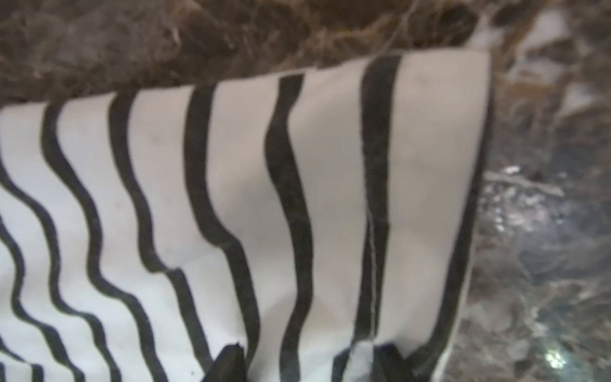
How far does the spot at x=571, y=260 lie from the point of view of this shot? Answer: The camera's distance to the spot at x=571, y=260 comes out to 0.076 m.
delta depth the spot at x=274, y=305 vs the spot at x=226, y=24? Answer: Depth-wise, the spot at x=274, y=305 exceeds the spot at x=226, y=24 by 0.029 m.
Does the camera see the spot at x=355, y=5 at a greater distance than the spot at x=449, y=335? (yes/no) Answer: no
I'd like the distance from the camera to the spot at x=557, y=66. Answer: Relative to the camera, the spot at x=557, y=66 sits at a depth of 0.059 m.
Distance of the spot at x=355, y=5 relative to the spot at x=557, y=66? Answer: The actual distance between the spot at x=557, y=66 and the spot at x=355, y=5 is close to 0.036 m.
